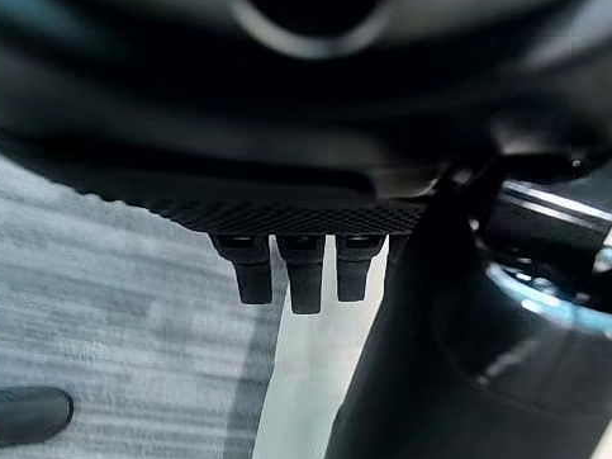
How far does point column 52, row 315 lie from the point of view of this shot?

55.1 cm

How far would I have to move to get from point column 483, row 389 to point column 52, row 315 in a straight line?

62.4 cm

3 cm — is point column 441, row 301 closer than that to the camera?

No

